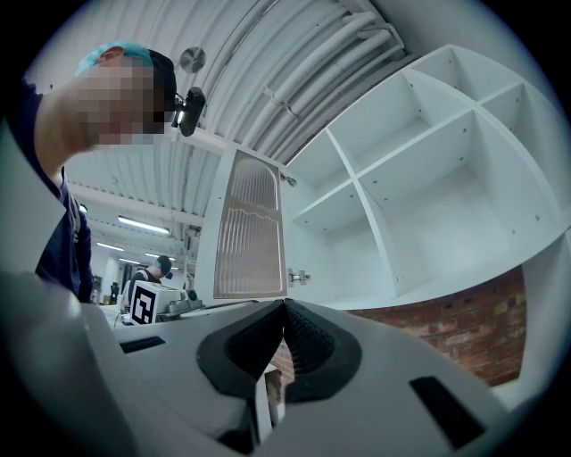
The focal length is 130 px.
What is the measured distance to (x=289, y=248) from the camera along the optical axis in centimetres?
46.5

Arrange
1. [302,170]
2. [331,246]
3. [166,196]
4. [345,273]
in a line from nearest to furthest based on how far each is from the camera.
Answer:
[345,273], [331,246], [302,170], [166,196]

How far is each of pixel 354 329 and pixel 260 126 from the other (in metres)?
1.286

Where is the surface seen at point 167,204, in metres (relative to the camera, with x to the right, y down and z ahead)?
(-2.457, -0.543, 2.248)

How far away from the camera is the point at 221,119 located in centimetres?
112.5

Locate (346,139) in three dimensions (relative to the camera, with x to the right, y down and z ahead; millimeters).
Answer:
(274, -410, 508)

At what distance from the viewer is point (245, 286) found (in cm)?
32.8

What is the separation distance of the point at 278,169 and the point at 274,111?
2.167 feet

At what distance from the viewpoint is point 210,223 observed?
332 mm

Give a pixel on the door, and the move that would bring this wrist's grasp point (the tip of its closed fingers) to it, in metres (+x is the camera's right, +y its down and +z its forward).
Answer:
(250, 233), offset (-0.099, -0.045, 0.291)

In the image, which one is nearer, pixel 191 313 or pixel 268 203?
pixel 191 313

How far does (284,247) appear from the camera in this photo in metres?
0.453

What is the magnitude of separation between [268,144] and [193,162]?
1248 mm

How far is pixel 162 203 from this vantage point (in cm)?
219.9

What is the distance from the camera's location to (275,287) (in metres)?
0.376

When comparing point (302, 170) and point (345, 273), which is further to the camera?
point (302, 170)

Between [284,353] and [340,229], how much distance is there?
0.946m

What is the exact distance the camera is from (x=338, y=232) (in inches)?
23.71
